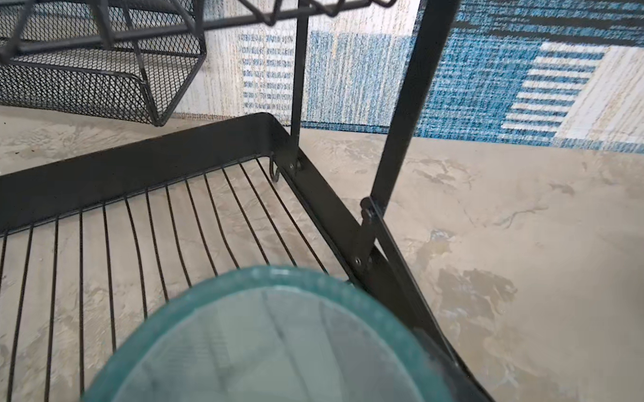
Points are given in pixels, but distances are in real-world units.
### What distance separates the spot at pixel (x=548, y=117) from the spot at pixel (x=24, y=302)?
About 21.6 inches apart.

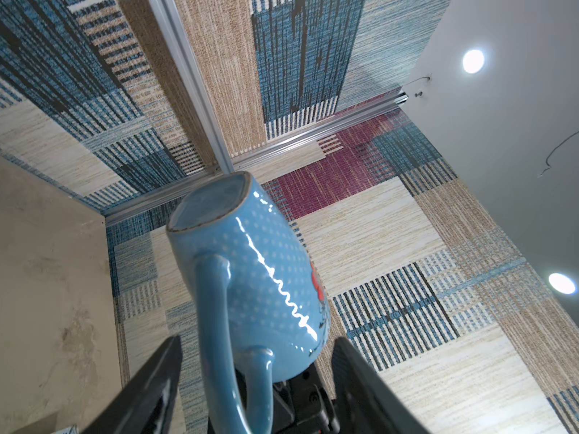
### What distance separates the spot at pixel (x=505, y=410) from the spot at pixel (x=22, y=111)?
About 40.3 inches apart.

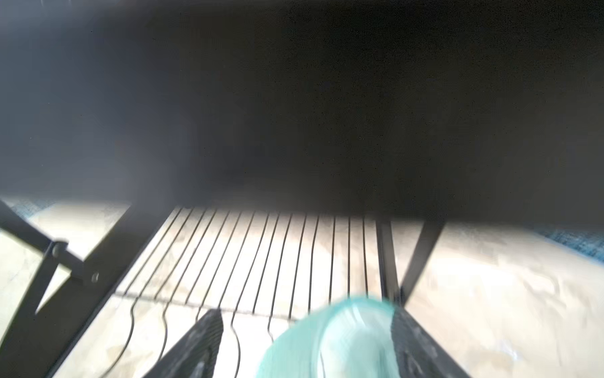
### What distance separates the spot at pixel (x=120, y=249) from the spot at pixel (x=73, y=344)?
About 3.5 inches apart.

